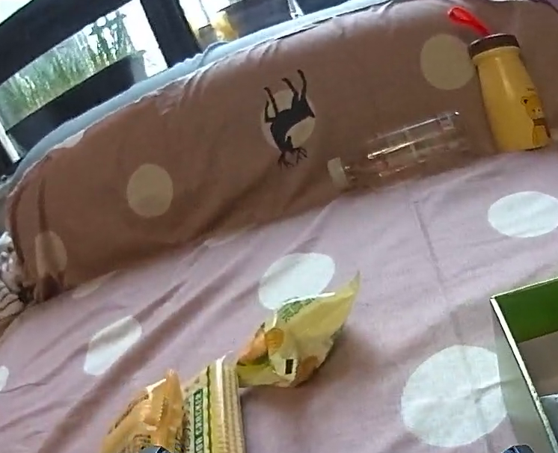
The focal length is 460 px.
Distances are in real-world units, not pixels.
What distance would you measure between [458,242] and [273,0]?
3.489ft

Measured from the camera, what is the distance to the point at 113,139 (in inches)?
23.24

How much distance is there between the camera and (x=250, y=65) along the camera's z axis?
1.825ft

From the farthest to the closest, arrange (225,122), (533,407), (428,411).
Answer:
(225,122), (428,411), (533,407)

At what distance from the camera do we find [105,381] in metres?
0.367

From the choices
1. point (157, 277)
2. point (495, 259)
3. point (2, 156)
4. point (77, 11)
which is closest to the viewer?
point (495, 259)

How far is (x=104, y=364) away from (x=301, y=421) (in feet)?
0.746

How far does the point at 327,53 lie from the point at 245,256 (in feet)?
0.879

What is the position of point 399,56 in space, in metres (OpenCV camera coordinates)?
(0.135, -0.209, 0.516)

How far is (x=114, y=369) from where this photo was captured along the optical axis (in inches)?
14.73

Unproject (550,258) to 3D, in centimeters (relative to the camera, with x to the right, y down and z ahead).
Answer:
(19.4, 1.6, 29.3)

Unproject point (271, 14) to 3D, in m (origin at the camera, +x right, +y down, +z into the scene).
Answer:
(-0.035, -0.596, 1.197)

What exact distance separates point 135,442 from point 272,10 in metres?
1.199

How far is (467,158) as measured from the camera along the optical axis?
46.9cm

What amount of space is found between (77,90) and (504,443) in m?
1.353

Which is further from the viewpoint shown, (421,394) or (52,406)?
(52,406)

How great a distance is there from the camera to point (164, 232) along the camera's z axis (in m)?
0.604

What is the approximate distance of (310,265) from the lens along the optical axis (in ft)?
1.329

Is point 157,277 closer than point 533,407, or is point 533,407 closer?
point 533,407

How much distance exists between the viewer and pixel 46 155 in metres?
0.610

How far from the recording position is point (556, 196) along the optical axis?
354 millimetres

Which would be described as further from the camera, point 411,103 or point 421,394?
point 411,103

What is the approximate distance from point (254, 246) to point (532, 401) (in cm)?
35.6
